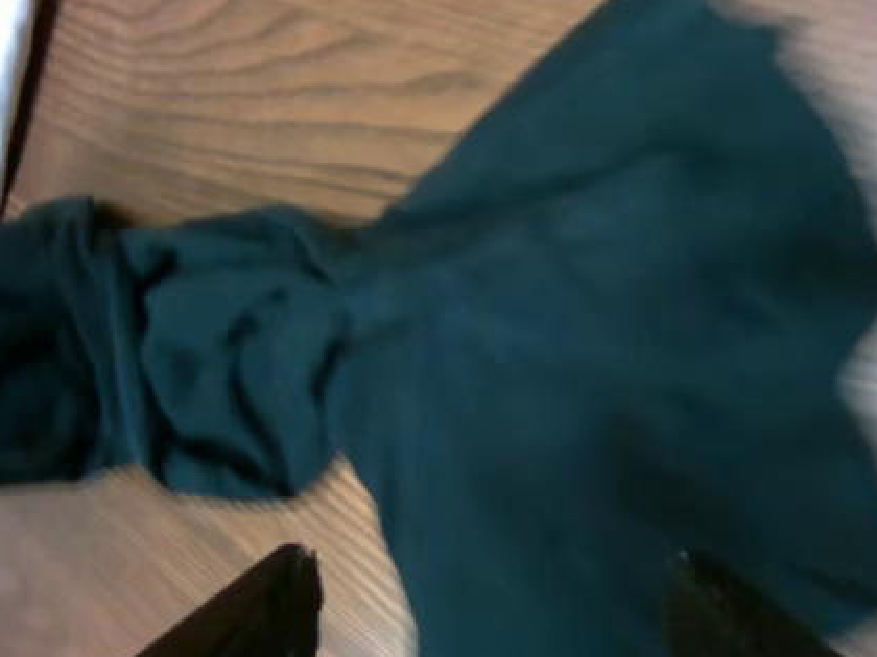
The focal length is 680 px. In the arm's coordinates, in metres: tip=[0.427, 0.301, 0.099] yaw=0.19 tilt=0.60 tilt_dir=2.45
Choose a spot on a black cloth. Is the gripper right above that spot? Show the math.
Black cloth: pixel (558, 347)
Where the gripper would land: (641, 467)
Error right in the image ≈ -0.023 m
Error up in the image ≈ 0.033 m
Image right, in the arm's axes = (cos(yaw), sin(yaw)) = (cos(0.19), sin(0.19)) = (0.982, 0.189)
Image up, in the arm's axes = (-sin(yaw), cos(yaw)) = (-0.189, 0.982)
Move = error right * image right + error up * image up = -0.023 * (0.982, 0.189) + 0.033 * (-0.189, 0.982) = (-0.029, 0.028) m
New position = tip + move = (0.427, 0.301) + (-0.029, 0.028) = (0.398, 0.329) m
Length of the move = sqrt((-0.029)^2 + 0.028^2) = 0.040 m
Lined up (within 0.02 m)? 0.040 >= 0.02, so no
